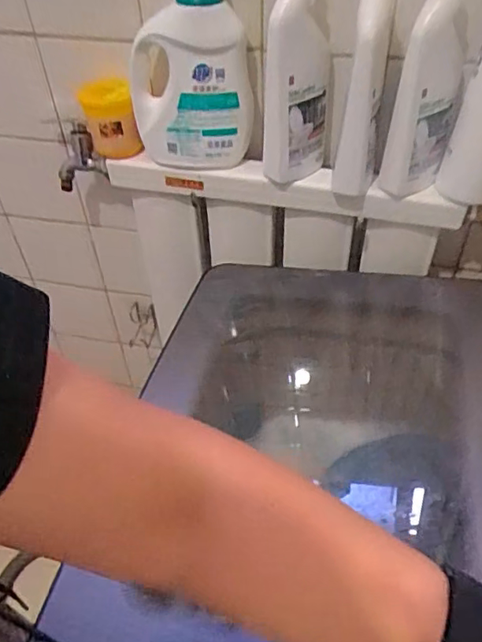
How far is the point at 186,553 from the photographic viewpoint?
278 mm

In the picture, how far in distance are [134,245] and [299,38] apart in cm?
50.9

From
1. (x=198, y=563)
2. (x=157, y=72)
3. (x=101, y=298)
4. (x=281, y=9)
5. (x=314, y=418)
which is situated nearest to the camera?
(x=198, y=563)

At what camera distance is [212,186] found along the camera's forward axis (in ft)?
2.58

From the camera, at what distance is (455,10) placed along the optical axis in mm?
570

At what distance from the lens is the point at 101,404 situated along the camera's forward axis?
0.836 feet

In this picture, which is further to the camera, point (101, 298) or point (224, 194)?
point (101, 298)

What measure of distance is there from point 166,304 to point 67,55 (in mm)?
476

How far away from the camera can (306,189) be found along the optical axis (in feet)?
2.44

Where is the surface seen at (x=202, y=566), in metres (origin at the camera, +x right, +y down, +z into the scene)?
(-0.020, 0.124, 0.279)

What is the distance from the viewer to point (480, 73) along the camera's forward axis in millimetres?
595

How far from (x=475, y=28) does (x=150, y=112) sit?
0.41 m

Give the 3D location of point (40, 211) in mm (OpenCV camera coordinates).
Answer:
(-366, -201, 1017)

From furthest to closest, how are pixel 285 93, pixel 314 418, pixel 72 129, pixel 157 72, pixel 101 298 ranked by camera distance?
pixel 101 298 → pixel 314 418 → pixel 72 129 → pixel 157 72 → pixel 285 93

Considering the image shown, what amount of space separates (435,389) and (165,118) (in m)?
0.58

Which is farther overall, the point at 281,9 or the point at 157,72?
the point at 157,72

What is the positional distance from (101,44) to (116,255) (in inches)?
14.93

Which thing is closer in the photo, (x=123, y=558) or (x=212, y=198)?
(x=123, y=558)

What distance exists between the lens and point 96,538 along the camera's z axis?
279mm

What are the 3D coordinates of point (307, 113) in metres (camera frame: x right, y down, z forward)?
(0.085, -0.264, 0.697)

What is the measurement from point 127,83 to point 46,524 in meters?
0.67

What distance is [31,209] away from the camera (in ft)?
3.35

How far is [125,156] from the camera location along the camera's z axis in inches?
31.82
